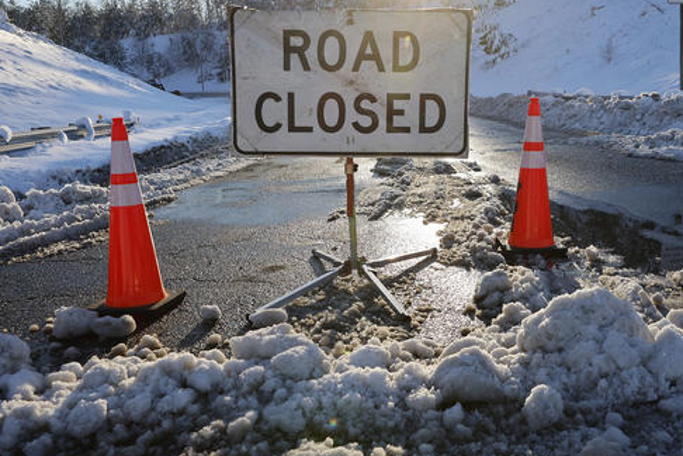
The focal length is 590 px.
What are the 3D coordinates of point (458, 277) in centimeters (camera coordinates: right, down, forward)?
(77, 32, 379)

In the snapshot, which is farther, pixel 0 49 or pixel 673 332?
pixel 0 49

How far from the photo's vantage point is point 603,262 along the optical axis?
13.0ft

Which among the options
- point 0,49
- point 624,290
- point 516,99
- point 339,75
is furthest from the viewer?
point 0,49

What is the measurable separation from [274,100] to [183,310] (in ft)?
4.55

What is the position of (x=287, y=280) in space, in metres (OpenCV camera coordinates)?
(-0.35, 0.34, 3.92)

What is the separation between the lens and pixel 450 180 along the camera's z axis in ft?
22.4

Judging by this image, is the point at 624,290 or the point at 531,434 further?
the point at 624,290

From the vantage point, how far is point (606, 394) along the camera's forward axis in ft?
7.08

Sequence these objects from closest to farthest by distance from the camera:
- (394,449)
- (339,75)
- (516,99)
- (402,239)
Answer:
1. (394,449)
2. (339,75)
3. (402,239)
4. (516,99)

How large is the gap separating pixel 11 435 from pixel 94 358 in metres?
0.49

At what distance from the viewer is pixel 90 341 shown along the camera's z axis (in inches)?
123

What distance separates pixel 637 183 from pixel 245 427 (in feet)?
20.3

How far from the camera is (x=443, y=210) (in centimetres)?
555

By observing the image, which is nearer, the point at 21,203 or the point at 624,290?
the point at 624,290

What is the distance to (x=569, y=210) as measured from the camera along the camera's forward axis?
5.53 metres

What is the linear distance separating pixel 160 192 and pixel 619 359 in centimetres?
619

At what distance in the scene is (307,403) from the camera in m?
2.16

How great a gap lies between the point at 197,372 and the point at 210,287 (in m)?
1.58

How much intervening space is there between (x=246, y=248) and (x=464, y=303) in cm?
206

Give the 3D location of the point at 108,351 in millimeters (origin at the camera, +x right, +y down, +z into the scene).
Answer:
(-1138, 602, 2995)

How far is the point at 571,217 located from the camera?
17.2 ft

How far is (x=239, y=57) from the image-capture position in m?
3.62
